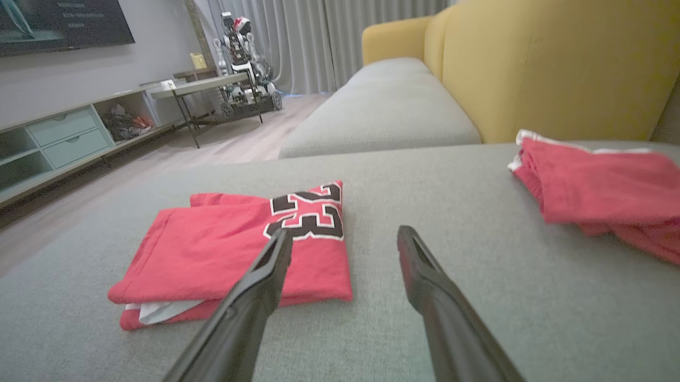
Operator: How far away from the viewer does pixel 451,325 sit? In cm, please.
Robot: 6.9
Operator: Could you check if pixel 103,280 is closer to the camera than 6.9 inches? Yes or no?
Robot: No.
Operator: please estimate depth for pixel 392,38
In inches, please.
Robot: 94.1
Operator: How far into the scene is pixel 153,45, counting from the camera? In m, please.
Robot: 2.577
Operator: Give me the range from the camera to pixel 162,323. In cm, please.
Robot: 23.1
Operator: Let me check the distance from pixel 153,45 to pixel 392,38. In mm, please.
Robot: 2351
